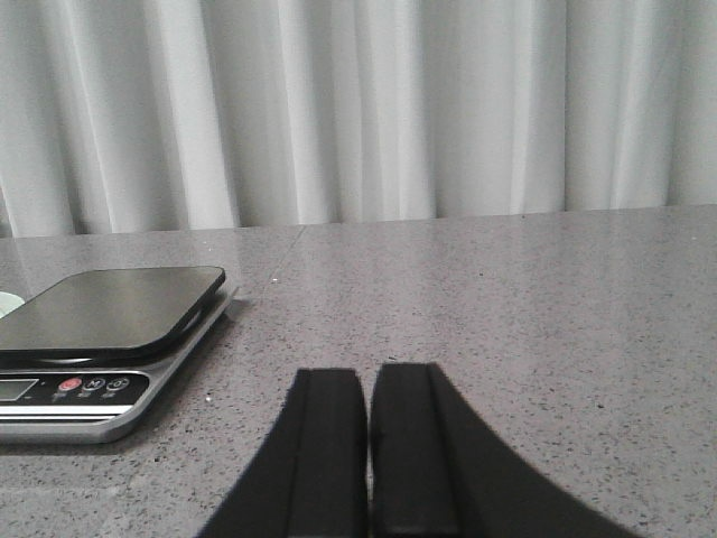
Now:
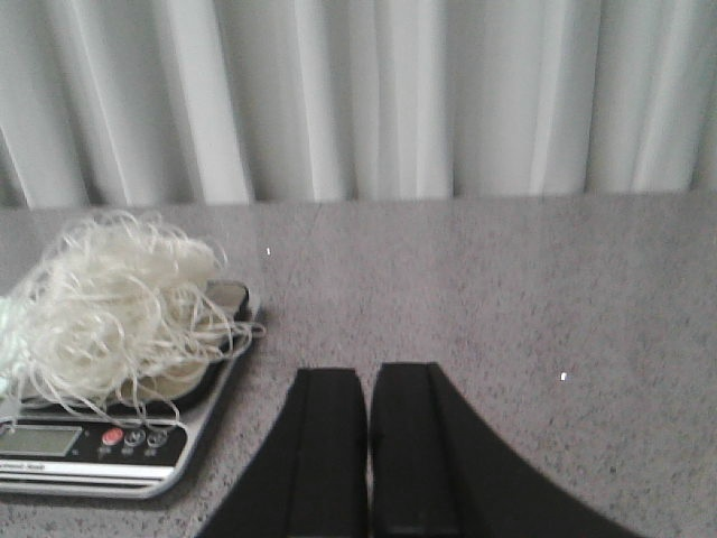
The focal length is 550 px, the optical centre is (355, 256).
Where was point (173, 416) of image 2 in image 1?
[136, 367]
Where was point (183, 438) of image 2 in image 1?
[144, 383]
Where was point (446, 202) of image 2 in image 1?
[429, 221]
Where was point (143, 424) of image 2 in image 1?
[104, 373]
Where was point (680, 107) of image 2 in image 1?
[649, 124]
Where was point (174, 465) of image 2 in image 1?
[132, 404]
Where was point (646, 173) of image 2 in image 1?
[623, 190]
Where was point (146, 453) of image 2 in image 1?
[103, 395]
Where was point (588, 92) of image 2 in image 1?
[560, 113]
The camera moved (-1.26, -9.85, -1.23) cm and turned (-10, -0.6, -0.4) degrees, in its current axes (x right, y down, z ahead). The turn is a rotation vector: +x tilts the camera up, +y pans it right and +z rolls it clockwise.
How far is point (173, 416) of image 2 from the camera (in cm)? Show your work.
Same point in image 1: (136, 367)
Lens distortion: small
With the camera's turn undone = (136, 367) rotated by (10, 0.6, 0.4) degrees = (146, 268)
Disparity in y = 268 − 416 = -148 px
Pixels from centre = 268 − 256 = 12 px
Depth = (focal length × move down − pixels from centre × move ahead) / disparity = (550 × (-9.85) − 12 × (-1.23)) / (-148) = (-5417.5 − (-14.76)) / (-148) = -5402.74 / (-148) = 36.5 cm
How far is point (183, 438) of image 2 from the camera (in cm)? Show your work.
Same point in image 1: (144, 383)
Lens distortion: small
With the camera's turn undone = (144, 383) rotated by (10, 0.6, 0.4) degrees = (155, 283)
Disparity in y = 283 − 438 = -155 px
Pixels from centre = 283 − 256 = 27 px
Depth = (focal length × move down − pixels from centre × move ahead) / disparity = (550 × (-9.85) − 27 × (-1.23)) / (-155) = (-5417.5 − (-33.21)) / (-155) = -5384.29 / (-155) = 34.7 cm
